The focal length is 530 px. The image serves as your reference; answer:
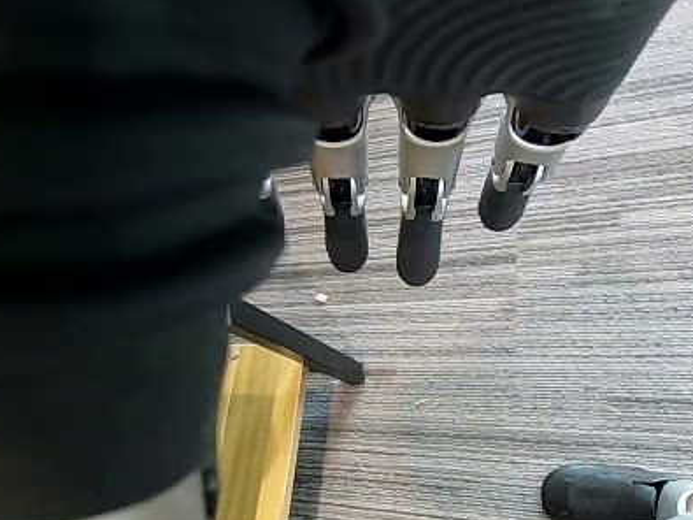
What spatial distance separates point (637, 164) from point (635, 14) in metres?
0.603

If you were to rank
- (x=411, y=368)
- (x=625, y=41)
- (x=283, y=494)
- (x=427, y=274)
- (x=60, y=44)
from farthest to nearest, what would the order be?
(x=411, y=368), (x=283, y=494), (x=427, y=274), (x=625, y=41), (x=60, y=44)

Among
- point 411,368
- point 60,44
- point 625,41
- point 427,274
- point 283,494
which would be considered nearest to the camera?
point 60,44

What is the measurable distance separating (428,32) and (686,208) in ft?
1.966

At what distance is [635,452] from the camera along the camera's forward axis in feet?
1.597

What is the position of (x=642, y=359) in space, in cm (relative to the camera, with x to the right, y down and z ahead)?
(30.0, 10.0, 51.2)

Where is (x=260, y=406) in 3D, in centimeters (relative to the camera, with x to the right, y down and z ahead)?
(-9.0, 15.5, 56.3)

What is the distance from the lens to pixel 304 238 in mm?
760

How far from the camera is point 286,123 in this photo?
0.177ft

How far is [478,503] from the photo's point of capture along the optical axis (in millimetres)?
534

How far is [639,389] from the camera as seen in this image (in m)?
0.504

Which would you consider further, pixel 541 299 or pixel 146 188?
pixel 541 299

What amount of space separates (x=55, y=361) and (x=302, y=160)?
33 mm

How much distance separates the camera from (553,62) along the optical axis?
2.78 inches

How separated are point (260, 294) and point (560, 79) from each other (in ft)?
2.311

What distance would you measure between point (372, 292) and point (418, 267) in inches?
19.53

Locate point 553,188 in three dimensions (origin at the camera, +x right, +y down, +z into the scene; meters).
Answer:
(0.247, -0.085, 0.617)

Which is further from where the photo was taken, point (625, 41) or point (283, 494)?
point (283, 494)

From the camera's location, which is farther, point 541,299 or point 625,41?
point 541,299

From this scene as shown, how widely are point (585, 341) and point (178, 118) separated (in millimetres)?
572

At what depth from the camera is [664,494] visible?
450 millimetres

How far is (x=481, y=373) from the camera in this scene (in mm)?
580

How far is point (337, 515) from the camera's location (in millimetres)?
597
